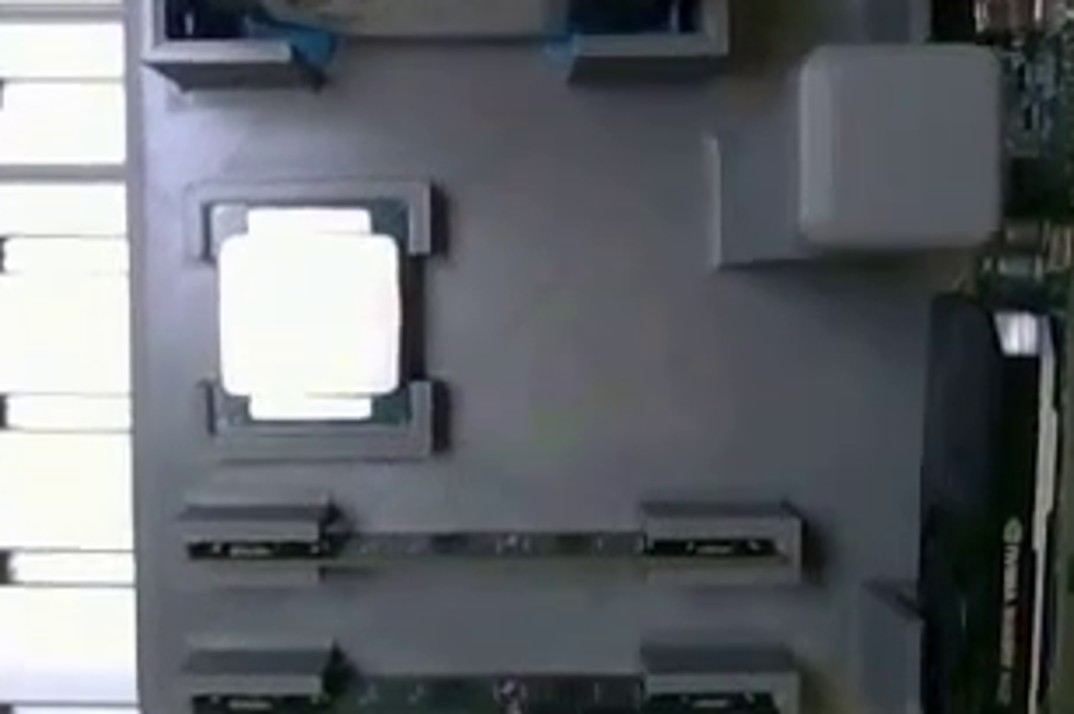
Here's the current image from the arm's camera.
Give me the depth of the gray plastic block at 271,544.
The gray plastic block at 271,544 sits about 321 millimeters away.
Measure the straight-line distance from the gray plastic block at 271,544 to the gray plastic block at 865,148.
Best guess: 178 millimeters.
